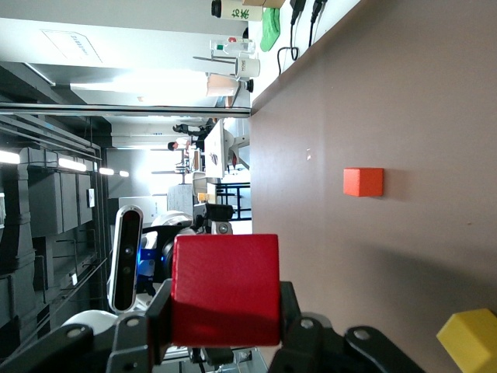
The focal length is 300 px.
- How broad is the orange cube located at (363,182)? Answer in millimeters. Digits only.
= 70
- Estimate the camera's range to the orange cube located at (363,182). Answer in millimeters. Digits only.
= 523
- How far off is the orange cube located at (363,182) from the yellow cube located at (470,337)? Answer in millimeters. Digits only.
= 270
